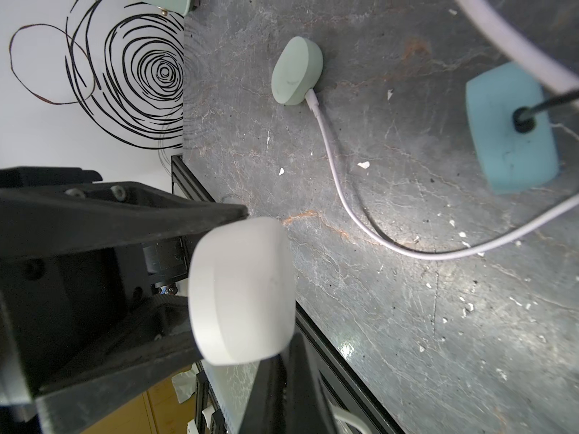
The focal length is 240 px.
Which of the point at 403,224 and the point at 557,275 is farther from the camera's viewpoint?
the point at 403,224

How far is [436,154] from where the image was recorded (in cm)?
18.8

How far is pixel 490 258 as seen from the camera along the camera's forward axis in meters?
0.163

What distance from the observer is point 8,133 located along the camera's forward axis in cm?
47.2

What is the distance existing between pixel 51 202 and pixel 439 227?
0.728 feet

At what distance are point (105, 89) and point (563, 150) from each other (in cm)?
72.7

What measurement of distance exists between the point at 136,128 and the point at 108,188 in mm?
605

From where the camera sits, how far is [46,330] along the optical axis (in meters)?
0.091

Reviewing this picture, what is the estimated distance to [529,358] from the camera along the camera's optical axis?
14.9cm

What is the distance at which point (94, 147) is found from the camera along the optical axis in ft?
1.847

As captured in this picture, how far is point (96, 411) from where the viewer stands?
0.297 ft

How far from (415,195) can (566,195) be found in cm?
8.2

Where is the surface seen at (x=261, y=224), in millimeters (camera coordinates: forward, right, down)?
(90, -10, 2)

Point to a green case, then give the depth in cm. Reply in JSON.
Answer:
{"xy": [294, 71], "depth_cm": 26.2}

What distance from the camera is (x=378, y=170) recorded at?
22.3 centimetres

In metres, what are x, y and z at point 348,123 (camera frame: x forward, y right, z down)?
(0.246, 0.060, -0.088)

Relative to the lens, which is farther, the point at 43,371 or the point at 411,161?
the point at 411,161

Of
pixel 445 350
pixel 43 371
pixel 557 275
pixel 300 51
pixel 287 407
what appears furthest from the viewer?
pixel 300 51
